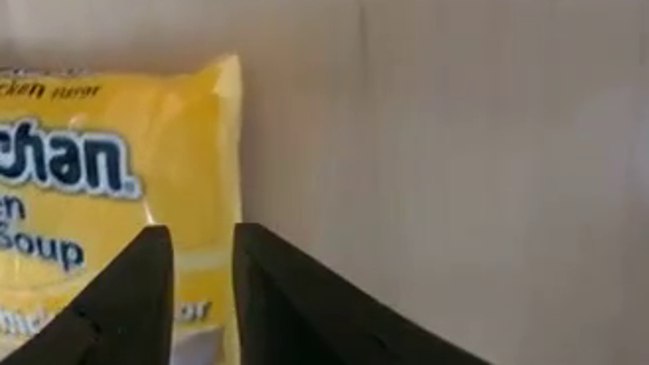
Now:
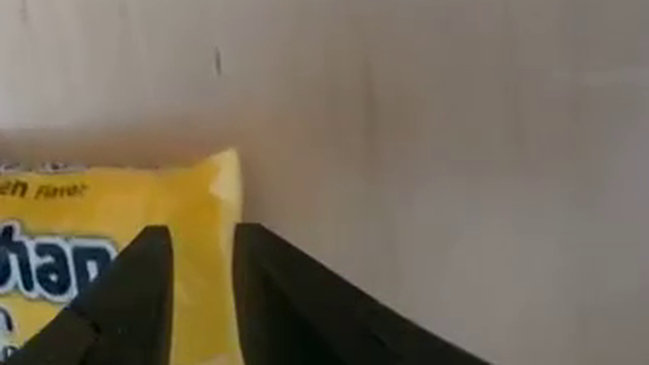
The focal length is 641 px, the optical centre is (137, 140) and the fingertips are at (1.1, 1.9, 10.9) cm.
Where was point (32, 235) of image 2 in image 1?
[47, 130]
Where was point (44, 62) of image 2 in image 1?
out of view
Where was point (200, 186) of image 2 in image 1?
[204, 88]
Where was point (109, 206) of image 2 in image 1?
[119, 105]
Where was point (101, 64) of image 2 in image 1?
out of view
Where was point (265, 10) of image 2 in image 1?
out of view
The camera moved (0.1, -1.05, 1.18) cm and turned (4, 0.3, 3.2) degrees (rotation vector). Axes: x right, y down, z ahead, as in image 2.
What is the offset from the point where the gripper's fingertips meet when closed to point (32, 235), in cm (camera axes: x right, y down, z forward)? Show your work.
Match in image 1: (47, 130)
Lens distortion: small
Without the rotation = (47, 130) rotated by (-4, -0.3, -3.2) degrees = (44, 180)
Shift in y = 180 - 235 = -55 px
Pixels from centre = 180 - 140 = 40 px
Depth = (focal length · move down - pixels from centre · move ahead) / shift = (641 · (-1.05) - 40 · 1.18) / (-55) = (-673.05 - 47.2) / (-55) = -720.25 / (-55) = 13.1 cm
Right of the camera = (x - centre x) · depth / focal length = (32 - 137) · 13.1 / 641 = -2.1 cm
Down from the camera = (y - centre y) · depth / focal length = (235 - 140) · 13.1 / 641 = 1.9 cm
Offset = (right, down, depth) - fingertips = (-2.1, 1.9, 13.1) - (1.1, 1.9, 10.9) = (-3.2, 0.0, 2.2) cm
Would the fingertips close on that exact spot? no
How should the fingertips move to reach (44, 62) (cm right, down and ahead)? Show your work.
Match in image 1: out of view, so can't triangulate
Depth by eye ≈ 15.0 cm
Right of the camera = (x - centre x) · depth / focal length = (44 - 137) · 15.0 / 641 = -2.2 cm
Down from the camera = (y - centre y) · depth / focal length = (62 - 140) · 15.0 / 641 = -1.8 cm
Offset = (right, down, depth) - fingertips = (-2.2, -1.8, 15.0) - (1.1, 1.9, 10.9) = (-3.3, -3.7, 4.1) cm
Would the fingertips close on that exact spot? no
